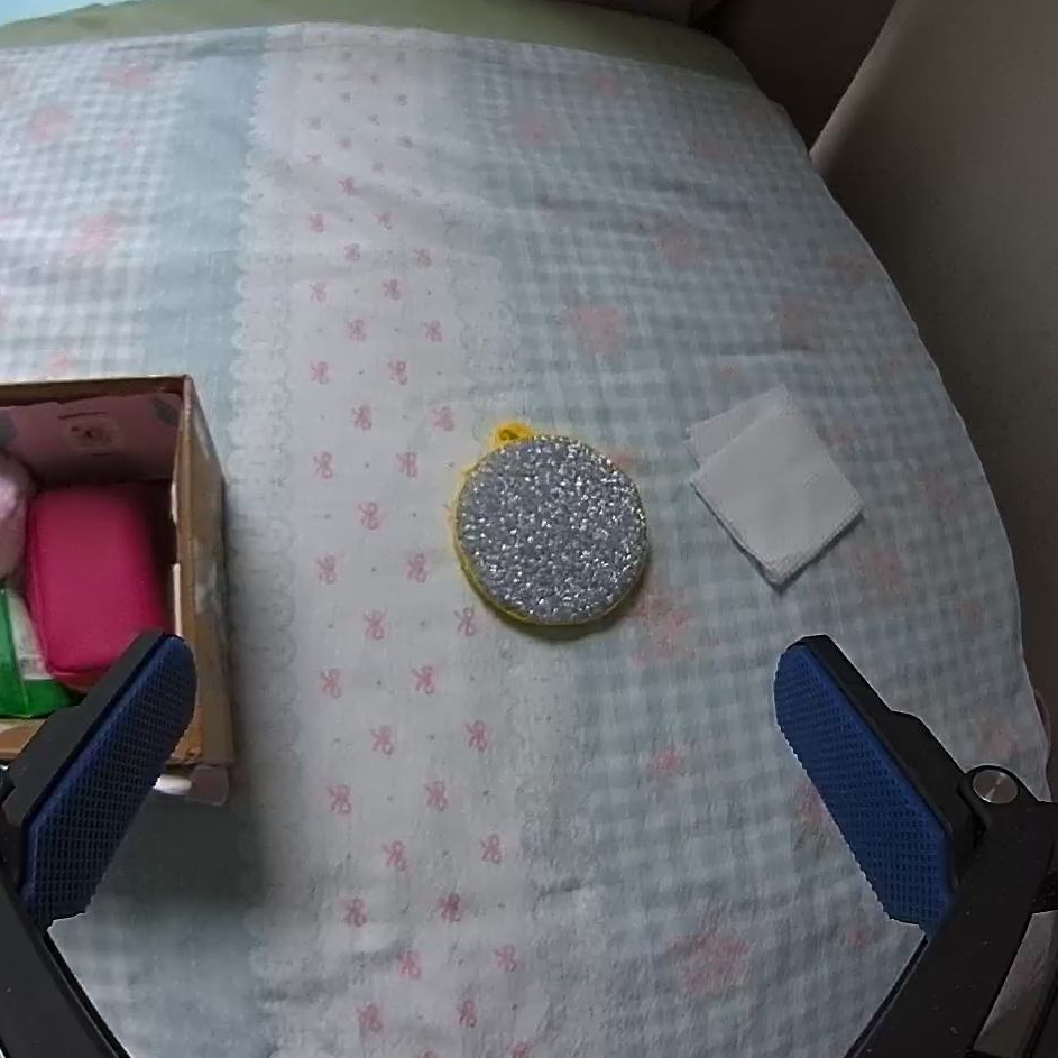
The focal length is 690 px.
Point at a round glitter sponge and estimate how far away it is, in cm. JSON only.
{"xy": [553, 536], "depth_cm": 36.5}
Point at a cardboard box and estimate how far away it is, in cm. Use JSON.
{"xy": [117, 420], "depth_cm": 29.6}
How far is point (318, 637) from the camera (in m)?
0.34
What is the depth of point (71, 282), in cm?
40.1
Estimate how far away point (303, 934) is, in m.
0.26
